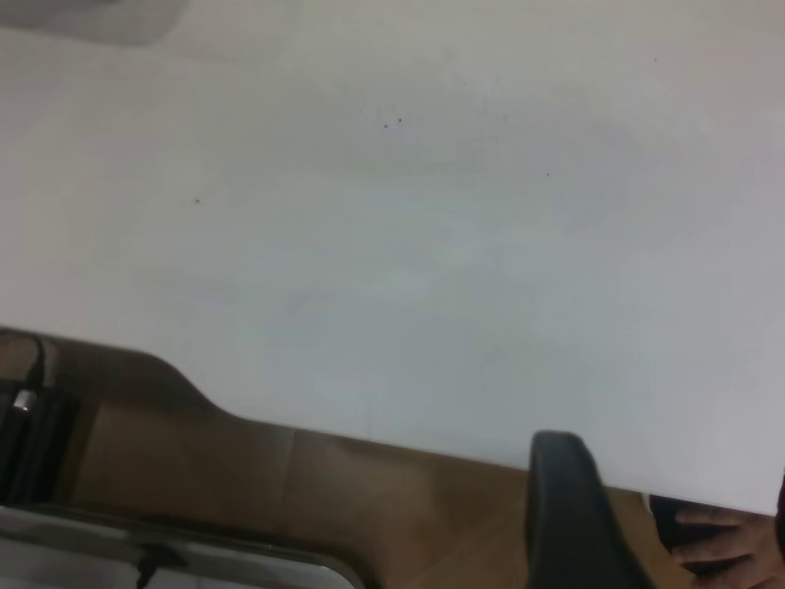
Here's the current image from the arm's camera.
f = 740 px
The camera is 395 mm above the tabletop.
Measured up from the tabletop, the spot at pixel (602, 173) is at 0 mm.
